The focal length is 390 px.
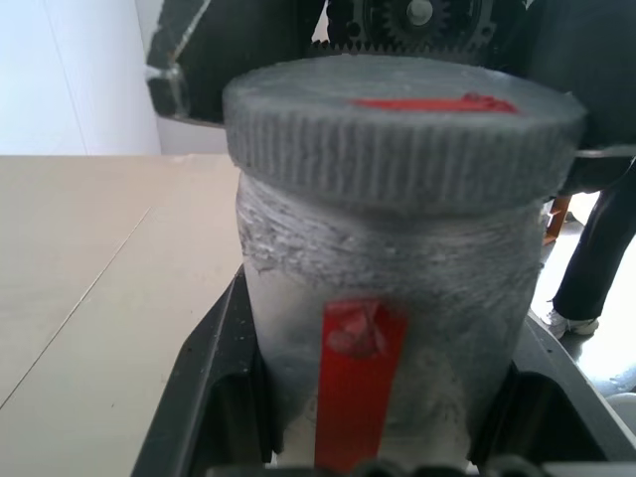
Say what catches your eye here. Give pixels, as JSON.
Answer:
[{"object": "jar", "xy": [382, 327]}]

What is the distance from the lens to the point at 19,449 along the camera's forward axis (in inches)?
8.54

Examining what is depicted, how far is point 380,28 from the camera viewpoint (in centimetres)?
9.1

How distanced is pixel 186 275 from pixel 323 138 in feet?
1.117

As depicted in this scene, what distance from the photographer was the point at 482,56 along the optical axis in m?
0.083

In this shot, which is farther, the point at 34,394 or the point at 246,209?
the point at 34,394

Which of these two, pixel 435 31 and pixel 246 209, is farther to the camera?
pixel 435 31

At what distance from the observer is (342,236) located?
0.190 feet

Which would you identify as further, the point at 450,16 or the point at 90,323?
the point at 90,323

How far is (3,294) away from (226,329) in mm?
380

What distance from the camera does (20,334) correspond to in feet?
0.973

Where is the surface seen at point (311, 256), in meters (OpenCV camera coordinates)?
(-0.001, 0.002, 0.058)

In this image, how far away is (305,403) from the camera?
0.060 meters

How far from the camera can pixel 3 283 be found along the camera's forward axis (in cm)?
35.3

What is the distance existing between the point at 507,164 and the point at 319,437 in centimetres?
4.9

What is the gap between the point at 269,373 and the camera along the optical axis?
62 millimetres

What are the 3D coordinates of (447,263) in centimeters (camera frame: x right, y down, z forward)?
(1.9, 0.4, 5.9)

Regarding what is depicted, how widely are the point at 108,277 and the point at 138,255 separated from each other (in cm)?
4.1
